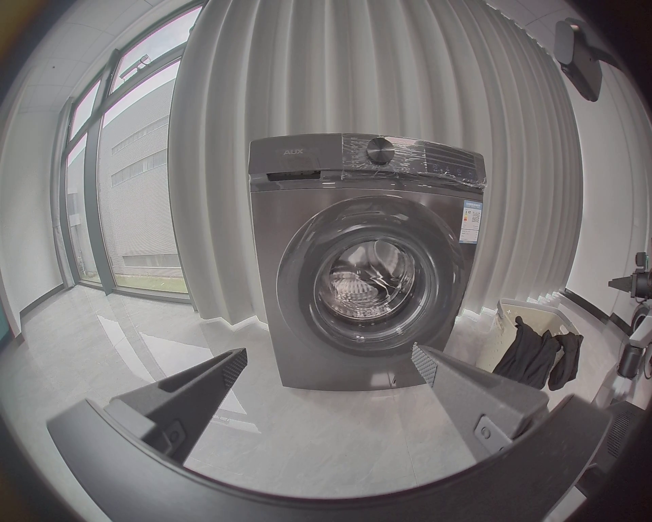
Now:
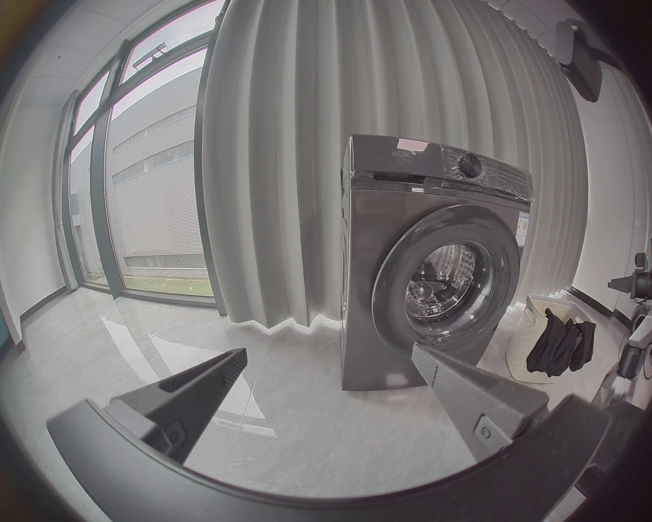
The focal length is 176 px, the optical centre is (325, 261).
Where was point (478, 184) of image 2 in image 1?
[393, 171]
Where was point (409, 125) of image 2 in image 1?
[363, 122]
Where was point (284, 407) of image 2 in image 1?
[229, 397]
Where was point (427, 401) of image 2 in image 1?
[369, 407]
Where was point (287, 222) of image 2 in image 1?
[242, 223]
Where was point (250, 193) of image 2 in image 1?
[208, 197]
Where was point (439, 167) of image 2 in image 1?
[338, 158]
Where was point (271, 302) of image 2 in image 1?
[234, 300]
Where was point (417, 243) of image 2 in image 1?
[313, 240]
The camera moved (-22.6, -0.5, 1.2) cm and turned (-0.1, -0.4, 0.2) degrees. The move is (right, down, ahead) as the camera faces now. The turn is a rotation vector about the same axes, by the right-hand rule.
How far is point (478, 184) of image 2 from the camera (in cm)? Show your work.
In image 1: (393, 171)
Lens distortion: too large to triangulate
Depth ~ 32.8 cm
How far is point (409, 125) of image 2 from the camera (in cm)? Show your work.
In image 1: (363, 122)
Lens distortion: too large to triangulate
Depth ~ 68.6 cm
